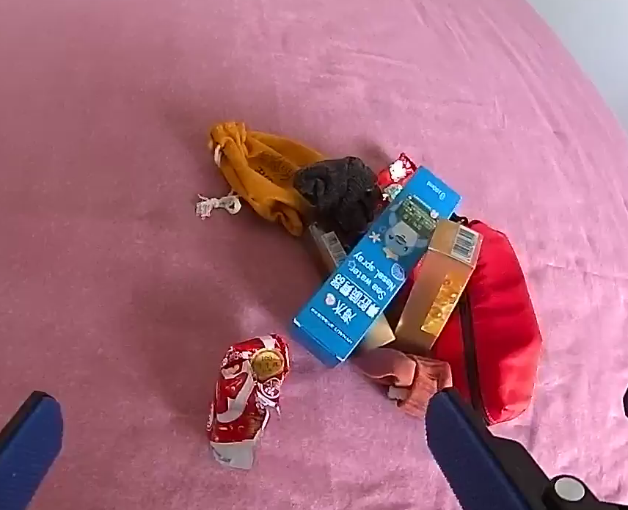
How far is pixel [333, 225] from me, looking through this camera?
I'd say 39.3 cm.

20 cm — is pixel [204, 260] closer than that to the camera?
Nope.

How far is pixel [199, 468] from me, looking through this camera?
28.5 cm.

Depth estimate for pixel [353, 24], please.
Roughly 65.2 cm.

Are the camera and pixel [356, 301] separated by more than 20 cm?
Yep.

